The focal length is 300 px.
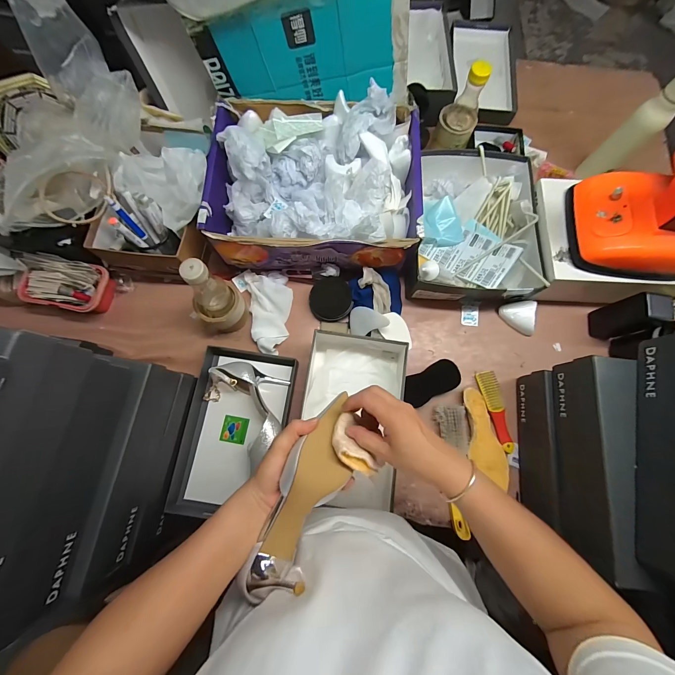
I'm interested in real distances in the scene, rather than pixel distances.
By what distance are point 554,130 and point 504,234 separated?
412 mm

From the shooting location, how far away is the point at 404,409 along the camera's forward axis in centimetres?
34.8

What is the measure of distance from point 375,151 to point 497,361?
1.614 feet

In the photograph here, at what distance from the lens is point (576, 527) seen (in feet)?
1.448

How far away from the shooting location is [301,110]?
625 mm

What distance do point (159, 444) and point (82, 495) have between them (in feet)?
0.402

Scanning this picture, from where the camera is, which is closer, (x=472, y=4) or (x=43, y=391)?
(x=43, y=391)

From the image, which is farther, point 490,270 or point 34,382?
point 490,270

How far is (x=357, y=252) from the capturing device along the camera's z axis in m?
0.593

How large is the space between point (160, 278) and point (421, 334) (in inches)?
23.02

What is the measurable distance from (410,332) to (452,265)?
17.7 centimetres

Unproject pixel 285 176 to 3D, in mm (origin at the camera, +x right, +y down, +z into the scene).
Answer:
(-105, -326, 614)

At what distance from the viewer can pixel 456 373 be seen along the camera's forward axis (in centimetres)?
60.6

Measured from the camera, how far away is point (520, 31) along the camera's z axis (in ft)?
5.506

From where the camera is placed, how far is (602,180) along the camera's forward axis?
0.547m

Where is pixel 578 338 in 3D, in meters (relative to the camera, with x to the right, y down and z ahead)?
(0.515, 0.002, 0.649)

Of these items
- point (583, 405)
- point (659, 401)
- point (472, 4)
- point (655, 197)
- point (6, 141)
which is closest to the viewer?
point (659, 401)

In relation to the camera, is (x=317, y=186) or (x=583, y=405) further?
(x=317, y=186)

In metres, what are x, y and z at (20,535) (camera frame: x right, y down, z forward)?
(-0.317, 0.198, 0.303)

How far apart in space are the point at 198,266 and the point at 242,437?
13.00 inches

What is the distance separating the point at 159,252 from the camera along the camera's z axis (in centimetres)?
62.1

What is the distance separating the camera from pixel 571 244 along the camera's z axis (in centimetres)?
56.3

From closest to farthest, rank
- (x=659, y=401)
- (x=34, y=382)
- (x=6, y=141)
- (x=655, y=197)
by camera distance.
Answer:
(x=34, y=382), (x=659, y=401), (x=655, y=197), (x=6, y=141)
